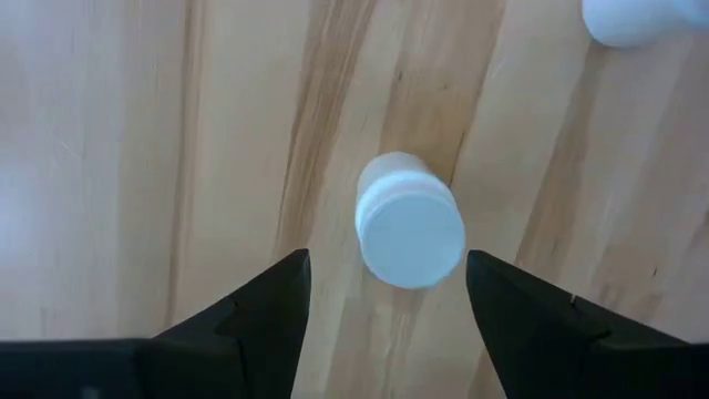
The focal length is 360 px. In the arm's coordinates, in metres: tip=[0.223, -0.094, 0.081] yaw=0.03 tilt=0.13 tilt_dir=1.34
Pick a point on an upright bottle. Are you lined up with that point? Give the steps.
Upright bottle: pixel (409, 223)
Going straight down, the gripper lands at: (383, 241)
Error right in the image ≈ 0.009 m
Error up in the image ≈ 0.007 m
Image right, in the arm's axes = (cos(yaw), sin(yaw)) = (cos(0.03), sin(0.03)) = (1.000, 0.030)
Image up, in the arm's axes = (-sin(yaw), cos(yaw)) = (-0.030, 1.000)
Move = error right * image right + error up * image up = 0.009 * (1.000, 0.030) + 0.007 * (-0.030, 1.000) = (0.009, 0.007) m
Target = tip + move = (0.223, -0.094) + (0.009, 0.007) = (0.232, -0.087) m
Distance to move = sqrt(0.009^2 + 0.007^2) = 0.011 m
Lined up (within 0.02 m)? 0.011 < 0.02, so yes
